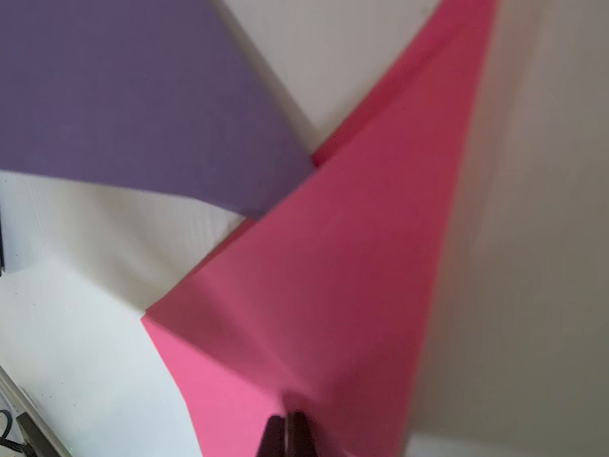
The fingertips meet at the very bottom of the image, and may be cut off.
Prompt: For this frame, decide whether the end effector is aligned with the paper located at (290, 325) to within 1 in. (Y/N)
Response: N

